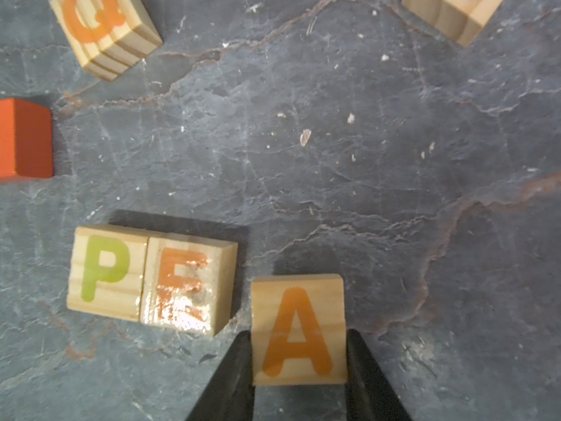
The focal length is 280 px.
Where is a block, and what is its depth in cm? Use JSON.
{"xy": [298, 332], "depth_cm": 9.2}
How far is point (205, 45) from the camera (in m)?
0.118
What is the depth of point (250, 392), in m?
0.088
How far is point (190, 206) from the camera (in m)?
0.116
